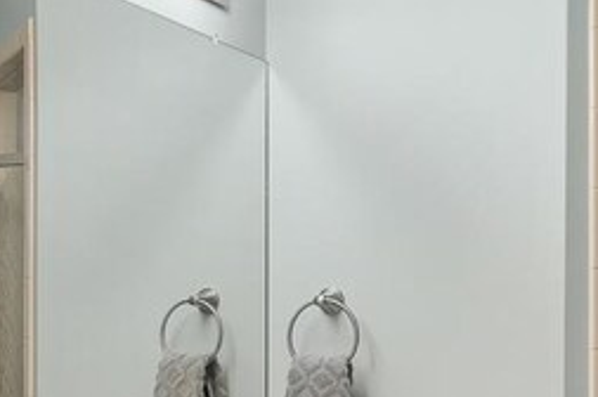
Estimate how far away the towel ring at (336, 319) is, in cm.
242.6
